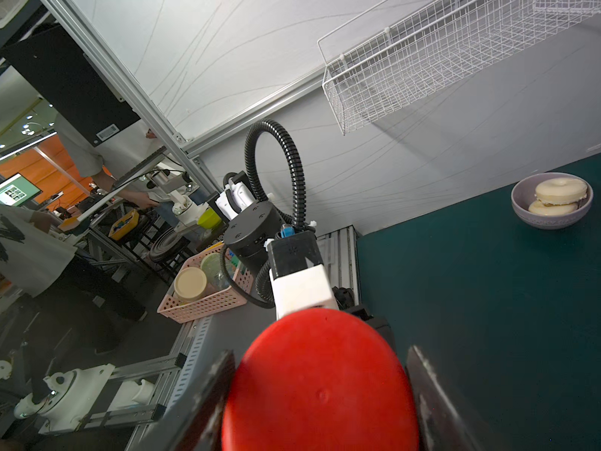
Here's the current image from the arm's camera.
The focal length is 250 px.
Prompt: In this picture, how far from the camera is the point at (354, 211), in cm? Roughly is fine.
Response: 73 cm

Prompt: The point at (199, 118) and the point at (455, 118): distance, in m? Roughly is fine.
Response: 0.60 m

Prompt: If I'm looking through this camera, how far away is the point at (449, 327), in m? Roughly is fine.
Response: 0.45 m

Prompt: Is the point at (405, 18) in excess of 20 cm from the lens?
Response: Yes

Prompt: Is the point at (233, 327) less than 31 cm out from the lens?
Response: No

